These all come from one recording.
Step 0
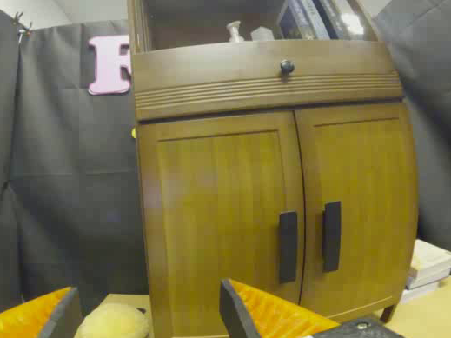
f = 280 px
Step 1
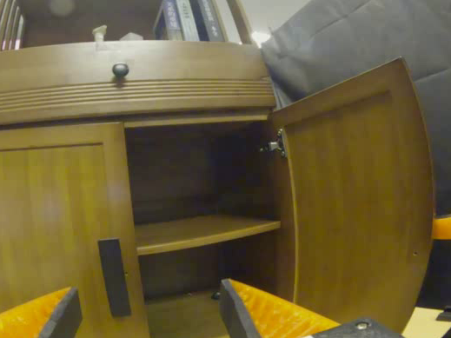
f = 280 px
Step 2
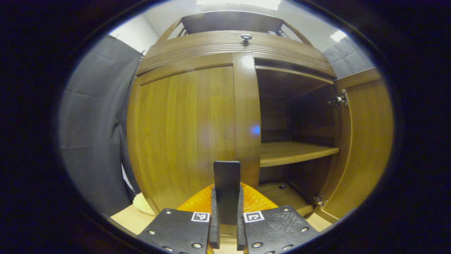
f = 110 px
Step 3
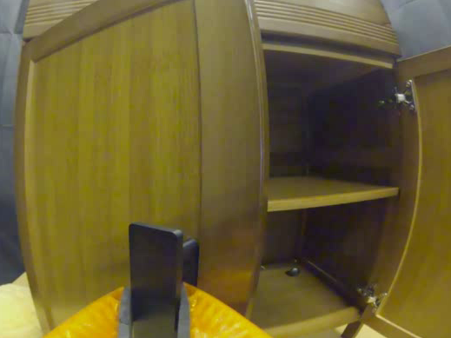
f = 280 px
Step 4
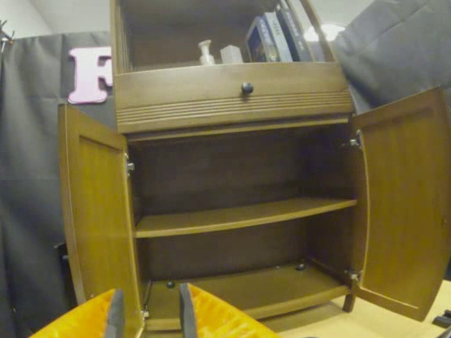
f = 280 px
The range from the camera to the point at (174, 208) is 906 mm.
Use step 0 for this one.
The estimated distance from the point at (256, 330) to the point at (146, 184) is 306 mm.
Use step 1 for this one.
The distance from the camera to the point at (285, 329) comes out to 94 mm.
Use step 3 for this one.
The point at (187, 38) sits 124 mm from the camera.
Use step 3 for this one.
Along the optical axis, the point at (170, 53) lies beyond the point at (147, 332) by 35 mm.
